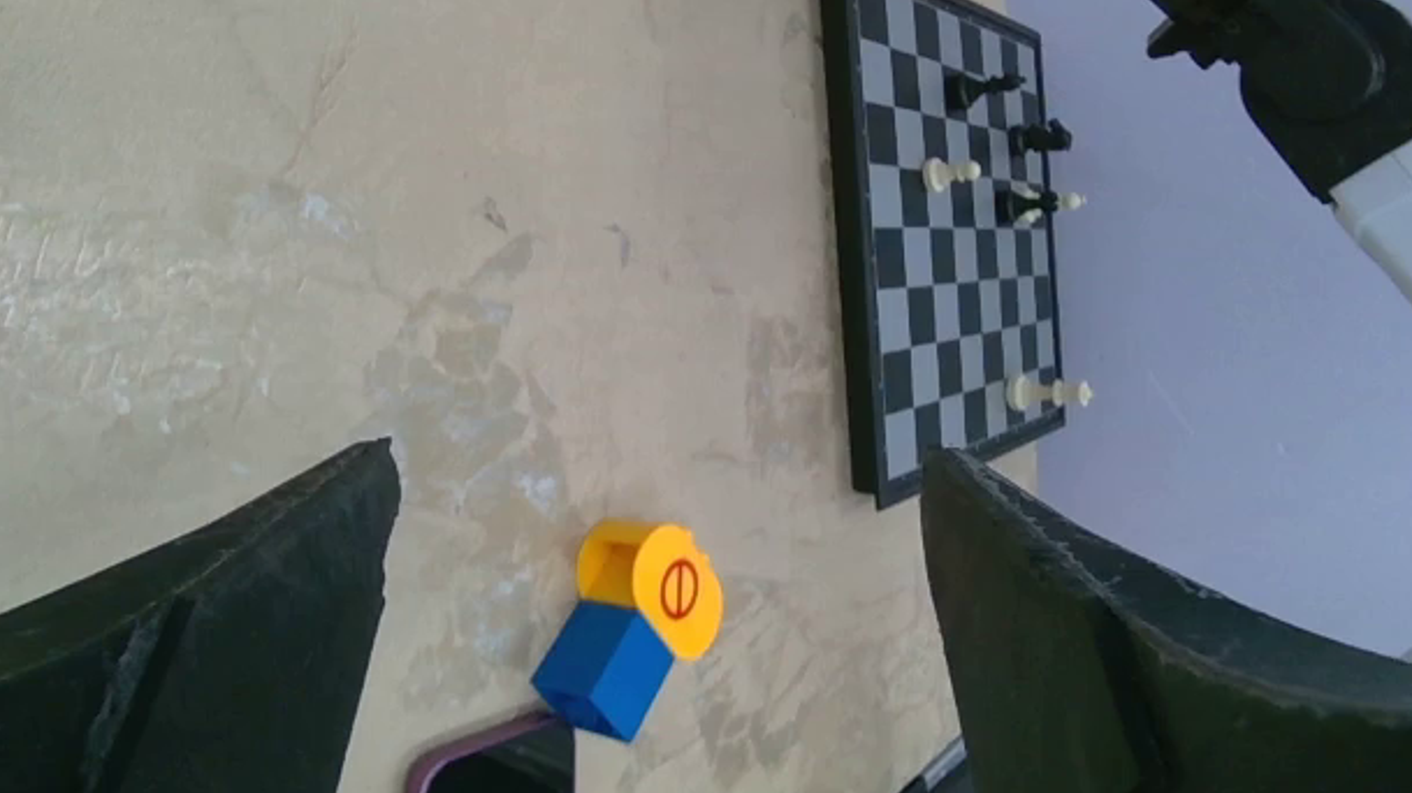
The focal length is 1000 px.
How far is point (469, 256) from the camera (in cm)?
36.2
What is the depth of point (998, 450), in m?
0.689
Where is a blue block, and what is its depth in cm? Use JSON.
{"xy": [603, 671], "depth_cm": 36.4}
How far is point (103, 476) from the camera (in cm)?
26.2
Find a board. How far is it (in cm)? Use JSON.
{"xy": [944, 272], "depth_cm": 63.3}
